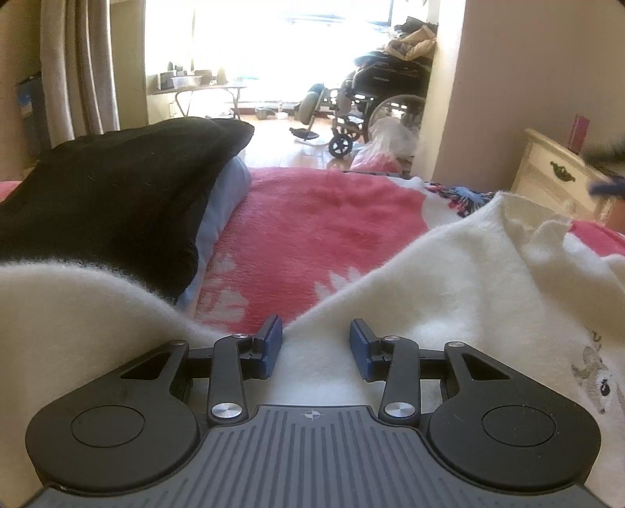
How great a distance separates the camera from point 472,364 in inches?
3.26

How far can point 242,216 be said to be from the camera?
253 mm

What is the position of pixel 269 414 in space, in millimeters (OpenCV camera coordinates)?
(-11, 36, 61)

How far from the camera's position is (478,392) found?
2.47 inches

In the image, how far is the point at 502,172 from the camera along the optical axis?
1164 millimetres

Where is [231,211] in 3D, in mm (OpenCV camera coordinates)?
(-74, -40, 247)

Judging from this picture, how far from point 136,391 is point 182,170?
13.2cm

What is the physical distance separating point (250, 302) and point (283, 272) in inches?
1.38

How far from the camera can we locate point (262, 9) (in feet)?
6.514

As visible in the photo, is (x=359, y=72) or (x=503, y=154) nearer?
(x=503, y=154)

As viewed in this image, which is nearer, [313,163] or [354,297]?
[354,297]

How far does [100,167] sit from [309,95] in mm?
1869

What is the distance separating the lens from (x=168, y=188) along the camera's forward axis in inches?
5.57

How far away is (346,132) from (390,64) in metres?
0.547

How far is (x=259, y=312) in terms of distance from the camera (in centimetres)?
17.6

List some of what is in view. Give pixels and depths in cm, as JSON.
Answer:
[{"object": "pink bedspread", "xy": [312, 218], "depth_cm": 25.9}]

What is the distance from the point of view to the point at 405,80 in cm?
138.8

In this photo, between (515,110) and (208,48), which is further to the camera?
(208,48)
